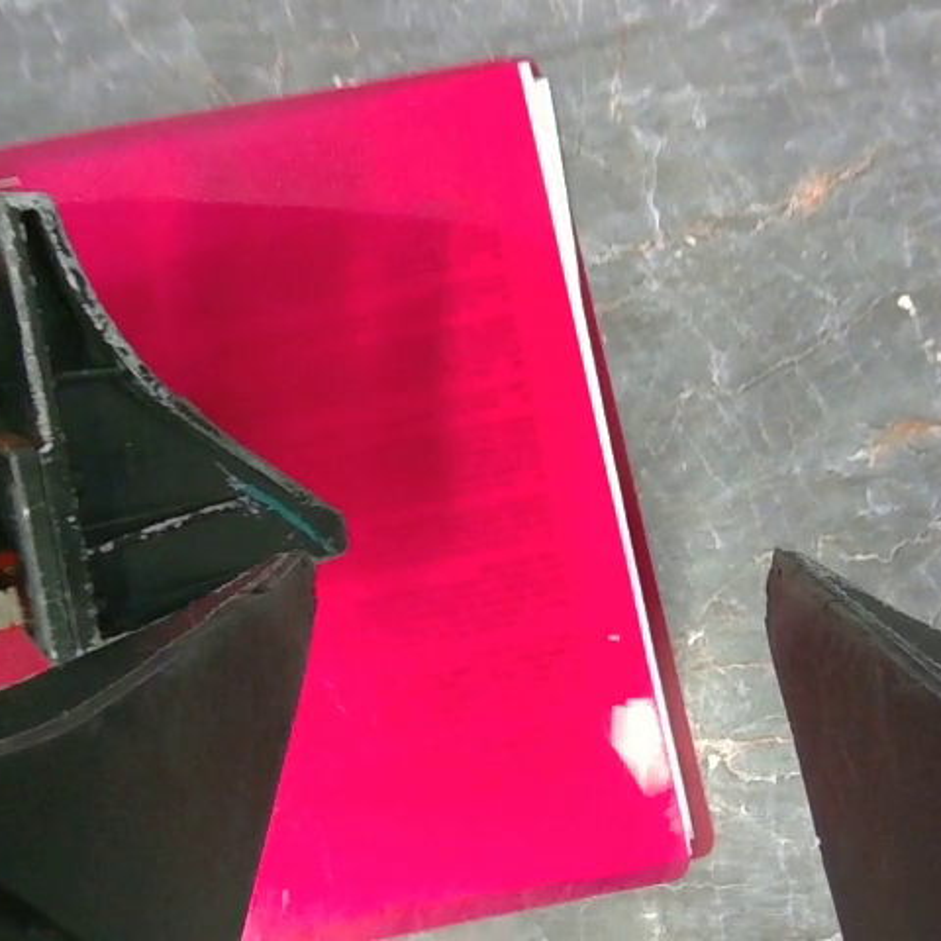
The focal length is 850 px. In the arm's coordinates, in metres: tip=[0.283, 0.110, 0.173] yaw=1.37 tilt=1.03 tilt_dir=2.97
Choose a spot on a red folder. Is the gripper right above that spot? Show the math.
Red folder: pixel (326, 246)
Going straight down, the gripper lands at: (565, 582)
Error right in the image ≈ -0.092 m
Error up in the image ≈ 0.130 m
Image right, in the arm's axes = (cos(yaw), sin(yaw)) = (cos(1.37), sin(1.37)) = (0.199, 0.980)
Image up, in the arm's axes = (-sin(yaw), cos(yaw)) = (-0.980, 0.199)
Move = error right × image right + error up × image up = -0.092 × (0.199, 0.980) + 0.130 × (-0.980, 0.199) = (-0.146, -0.064) m
Target = tip + move = (0.283, 0.110) + (-0.146, -0.064) = (0.137, 0.046) m
Distance to move = √((-0.146)² + (-0.064)²) = 0.159 m
Lined up (within 0.02 m)? 0.159 ≥ 0.02, so no
